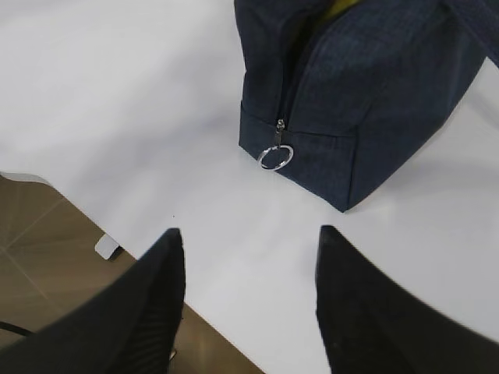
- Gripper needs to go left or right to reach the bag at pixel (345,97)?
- Right
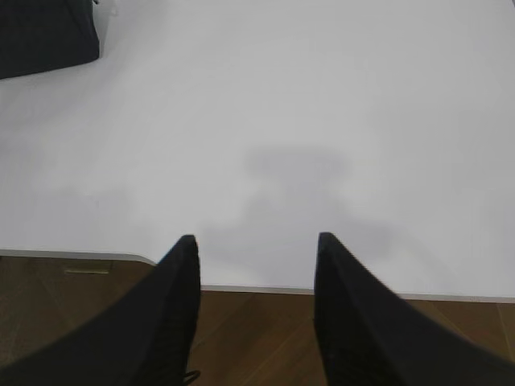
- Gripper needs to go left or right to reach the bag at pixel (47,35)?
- Left
